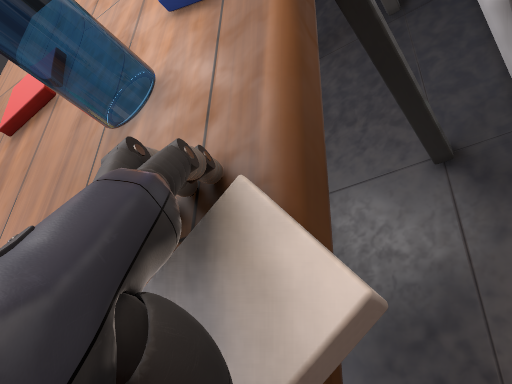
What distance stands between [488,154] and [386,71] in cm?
37.4

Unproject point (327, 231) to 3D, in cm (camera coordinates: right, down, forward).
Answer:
(3.5, 2.0, 21.2)

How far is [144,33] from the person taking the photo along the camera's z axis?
1.333ft

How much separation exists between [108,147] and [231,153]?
0.142m

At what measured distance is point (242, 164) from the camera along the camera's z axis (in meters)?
0.223

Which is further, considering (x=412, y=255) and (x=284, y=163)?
(x=412, y=255)

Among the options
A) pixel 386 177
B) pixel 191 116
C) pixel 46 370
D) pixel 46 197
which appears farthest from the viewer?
pixel 386 177

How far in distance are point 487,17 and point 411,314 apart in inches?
30.90

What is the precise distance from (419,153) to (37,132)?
3.118ft

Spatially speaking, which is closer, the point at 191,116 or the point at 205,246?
the point at 205,246

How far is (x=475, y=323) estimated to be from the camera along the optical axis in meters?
0.865

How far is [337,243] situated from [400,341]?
30.3 cm

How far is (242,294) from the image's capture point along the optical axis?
0.160m

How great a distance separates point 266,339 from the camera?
14.4cm

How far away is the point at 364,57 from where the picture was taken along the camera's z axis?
1442mm

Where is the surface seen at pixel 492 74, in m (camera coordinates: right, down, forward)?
(0.617, -0.307, 1.116)

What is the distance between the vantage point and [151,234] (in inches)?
4.56

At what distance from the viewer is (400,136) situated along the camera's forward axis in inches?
47.14

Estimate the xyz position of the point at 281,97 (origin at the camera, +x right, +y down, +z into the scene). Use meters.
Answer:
(0.014, -0.052, 0.234)

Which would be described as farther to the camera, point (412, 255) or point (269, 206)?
point (412, 255)

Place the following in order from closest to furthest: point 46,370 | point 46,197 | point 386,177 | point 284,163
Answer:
point 46,370 < point 284,163 < point 46,197 < point 386,177

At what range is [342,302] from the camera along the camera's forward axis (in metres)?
0.134

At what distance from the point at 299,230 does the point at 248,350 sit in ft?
0.150
